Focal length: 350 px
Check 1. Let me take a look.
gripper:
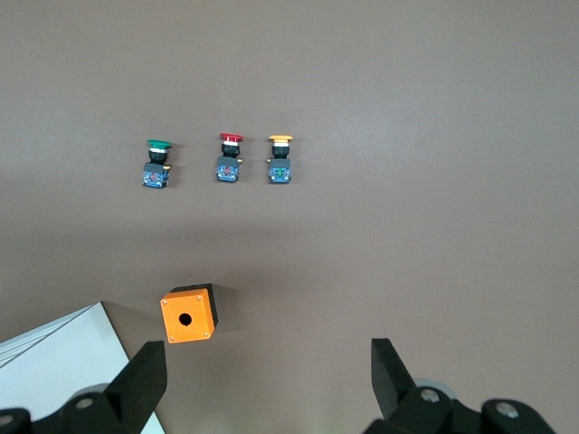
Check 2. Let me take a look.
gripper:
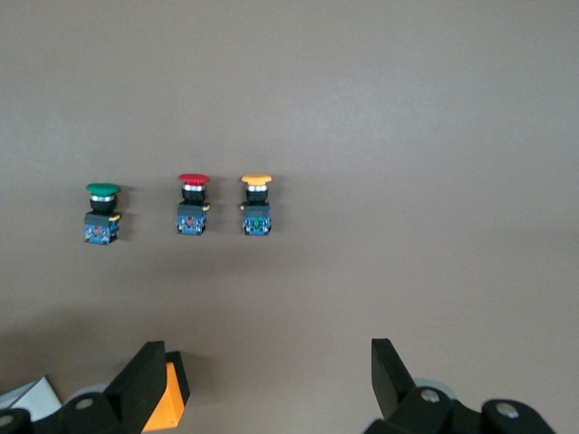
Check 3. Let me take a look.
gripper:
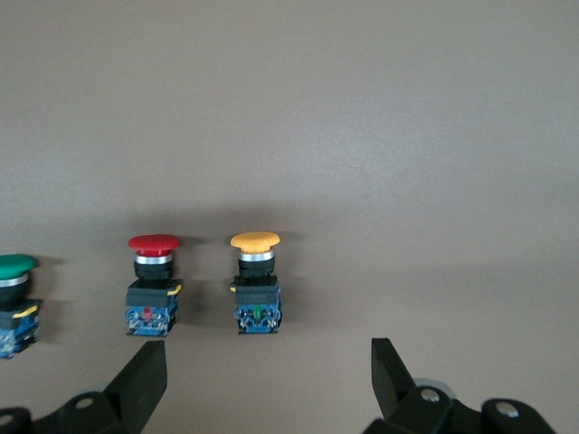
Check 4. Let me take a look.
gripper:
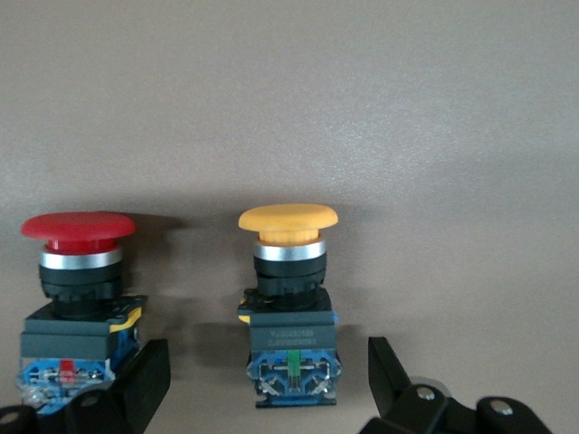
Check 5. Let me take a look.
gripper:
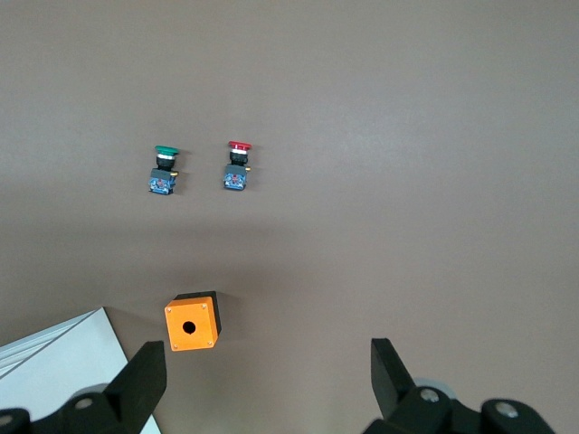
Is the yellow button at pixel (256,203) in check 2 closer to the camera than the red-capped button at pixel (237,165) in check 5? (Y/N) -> Y
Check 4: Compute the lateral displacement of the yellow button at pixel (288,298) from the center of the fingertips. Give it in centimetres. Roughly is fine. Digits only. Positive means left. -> -1
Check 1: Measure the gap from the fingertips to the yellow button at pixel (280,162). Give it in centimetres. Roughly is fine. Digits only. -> 44
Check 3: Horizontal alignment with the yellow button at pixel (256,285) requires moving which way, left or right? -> left
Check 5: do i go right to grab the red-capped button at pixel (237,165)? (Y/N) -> N
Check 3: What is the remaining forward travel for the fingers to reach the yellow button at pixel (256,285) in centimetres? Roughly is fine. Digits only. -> 11
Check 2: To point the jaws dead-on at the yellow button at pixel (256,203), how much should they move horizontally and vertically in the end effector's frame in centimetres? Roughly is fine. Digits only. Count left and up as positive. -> (3, 4)
